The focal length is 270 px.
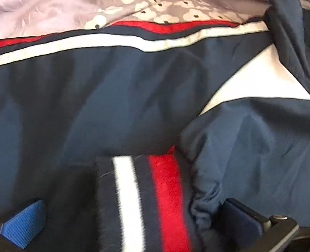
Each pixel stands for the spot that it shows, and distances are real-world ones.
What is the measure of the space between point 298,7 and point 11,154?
0.659 feet

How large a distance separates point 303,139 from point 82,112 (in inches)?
4.80

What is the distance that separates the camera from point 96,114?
139 mm

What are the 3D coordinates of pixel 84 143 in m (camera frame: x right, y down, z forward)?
(-0.035, 0.008, 0.132)

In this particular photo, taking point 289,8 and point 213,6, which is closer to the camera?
point 289,8

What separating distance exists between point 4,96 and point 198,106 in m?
0.109

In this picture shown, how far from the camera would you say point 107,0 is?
0.209 meters

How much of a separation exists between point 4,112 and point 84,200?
2.63 inches

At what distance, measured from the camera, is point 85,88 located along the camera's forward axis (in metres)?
0.142

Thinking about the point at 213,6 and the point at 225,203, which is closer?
the point at 225,203

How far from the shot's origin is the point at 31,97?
140 millimetres

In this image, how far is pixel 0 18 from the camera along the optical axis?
0.177 metres

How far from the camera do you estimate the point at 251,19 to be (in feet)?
0.574

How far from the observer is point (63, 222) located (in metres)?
0.119

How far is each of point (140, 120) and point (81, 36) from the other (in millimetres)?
63

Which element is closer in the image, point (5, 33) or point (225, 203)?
point (225, 203)

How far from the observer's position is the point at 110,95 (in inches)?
5.67

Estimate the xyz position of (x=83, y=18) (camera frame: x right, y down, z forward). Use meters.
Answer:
(-0.053, -0.083, 0.194)

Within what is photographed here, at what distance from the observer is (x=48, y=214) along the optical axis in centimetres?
12.0

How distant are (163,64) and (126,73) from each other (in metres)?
0.022

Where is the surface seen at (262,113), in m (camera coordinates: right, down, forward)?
(0.058, -0.007, 0.141)
